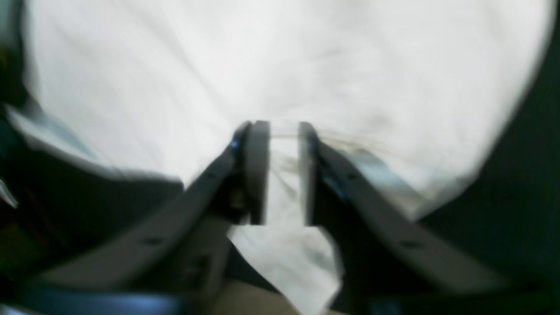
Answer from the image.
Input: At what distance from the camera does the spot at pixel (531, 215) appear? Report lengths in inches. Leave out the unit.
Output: 5.2
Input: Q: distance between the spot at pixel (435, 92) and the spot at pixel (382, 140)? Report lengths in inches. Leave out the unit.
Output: 1.7
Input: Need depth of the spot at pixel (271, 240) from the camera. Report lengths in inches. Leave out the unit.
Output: 9.0
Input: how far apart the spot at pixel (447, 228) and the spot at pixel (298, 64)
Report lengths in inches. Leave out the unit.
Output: 6.1
